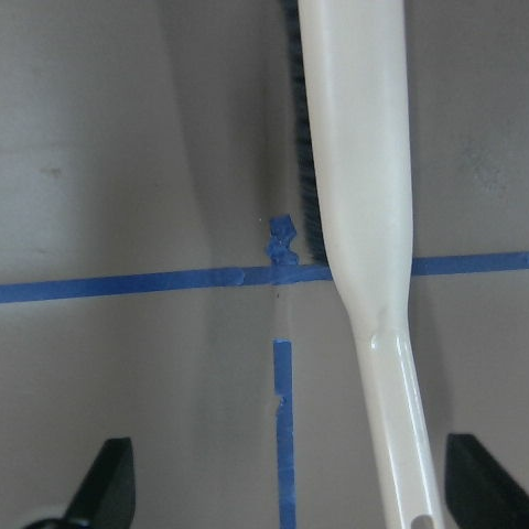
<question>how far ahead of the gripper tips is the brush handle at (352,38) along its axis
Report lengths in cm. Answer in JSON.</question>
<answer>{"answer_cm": 5.0}</answer>
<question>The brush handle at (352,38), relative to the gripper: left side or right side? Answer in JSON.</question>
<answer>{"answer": "right"}</answer>
